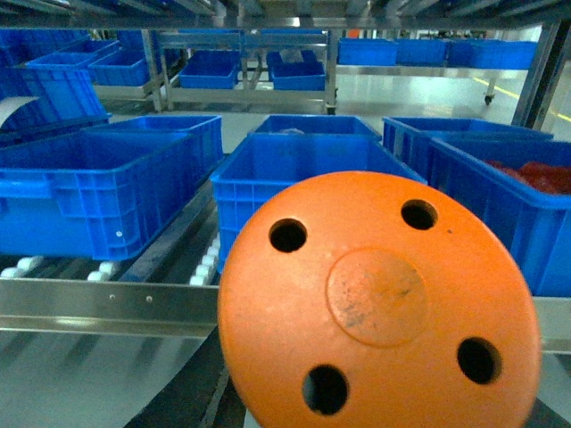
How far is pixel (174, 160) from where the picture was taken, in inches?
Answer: 31.9 inches
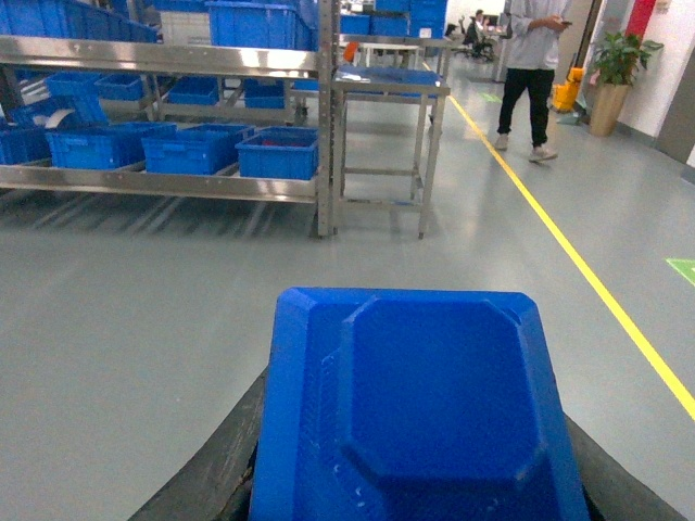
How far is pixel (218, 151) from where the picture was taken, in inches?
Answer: 85.1 inches
